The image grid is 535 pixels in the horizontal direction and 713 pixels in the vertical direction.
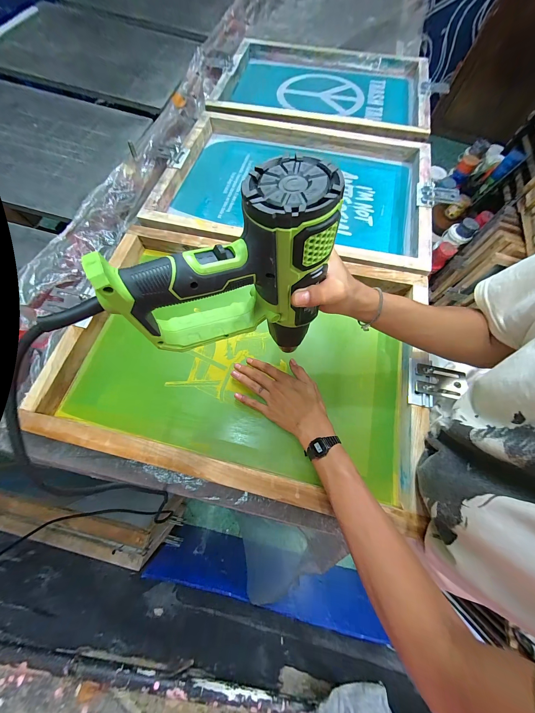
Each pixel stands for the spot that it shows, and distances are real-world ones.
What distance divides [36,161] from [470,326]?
1068 millimetres

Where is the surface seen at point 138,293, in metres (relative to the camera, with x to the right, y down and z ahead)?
(-0.093, -0.045, 0.174)

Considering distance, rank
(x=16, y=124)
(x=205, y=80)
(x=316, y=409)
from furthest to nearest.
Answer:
1. (x=205, y=80)
2. (x=16, y=124)
3. (x=316, y=409)

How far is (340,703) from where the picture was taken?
409 millimetres

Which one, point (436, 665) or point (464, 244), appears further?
point (464, 244)

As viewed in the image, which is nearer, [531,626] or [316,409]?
[531,626]

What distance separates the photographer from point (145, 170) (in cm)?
63.1

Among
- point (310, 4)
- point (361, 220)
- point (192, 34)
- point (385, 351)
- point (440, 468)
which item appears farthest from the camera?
point (310, 4)

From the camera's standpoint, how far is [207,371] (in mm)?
458

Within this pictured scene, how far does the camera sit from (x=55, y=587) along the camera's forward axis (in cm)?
53.7

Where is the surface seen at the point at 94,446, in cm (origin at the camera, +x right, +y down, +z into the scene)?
(-27.0, 14.0, 37.7)

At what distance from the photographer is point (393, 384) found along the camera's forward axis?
44.8 centimetres

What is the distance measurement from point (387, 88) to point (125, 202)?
0.934 meters

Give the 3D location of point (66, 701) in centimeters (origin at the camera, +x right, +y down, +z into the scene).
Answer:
(-32.5, 55.9, 39.1)

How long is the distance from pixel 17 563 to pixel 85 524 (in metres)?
0.144

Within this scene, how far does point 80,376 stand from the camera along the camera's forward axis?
45.5 centimetres

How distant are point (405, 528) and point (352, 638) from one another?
587 mm

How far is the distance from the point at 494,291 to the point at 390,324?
13.3cm

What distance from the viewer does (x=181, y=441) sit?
417 mm

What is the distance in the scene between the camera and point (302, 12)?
1104 millimetres

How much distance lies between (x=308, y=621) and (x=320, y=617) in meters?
0.042

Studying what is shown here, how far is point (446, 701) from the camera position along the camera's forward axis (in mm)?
187

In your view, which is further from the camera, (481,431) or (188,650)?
(188,650)
